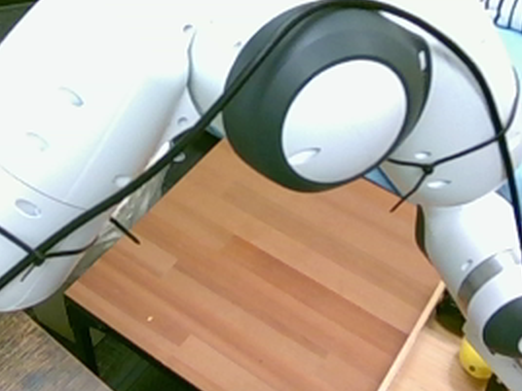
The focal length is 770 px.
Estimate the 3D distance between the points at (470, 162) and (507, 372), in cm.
43.6
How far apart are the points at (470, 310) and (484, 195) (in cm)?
20.2
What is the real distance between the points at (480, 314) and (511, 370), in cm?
19.9
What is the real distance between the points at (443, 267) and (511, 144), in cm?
24.9
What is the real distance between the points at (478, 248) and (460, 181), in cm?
21.2
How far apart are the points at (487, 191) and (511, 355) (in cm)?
22.4
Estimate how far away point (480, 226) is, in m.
0.714
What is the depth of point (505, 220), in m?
0.717
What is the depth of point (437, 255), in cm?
73.8
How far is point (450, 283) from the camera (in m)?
0.720
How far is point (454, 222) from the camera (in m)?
0.729
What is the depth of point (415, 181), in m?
0.529
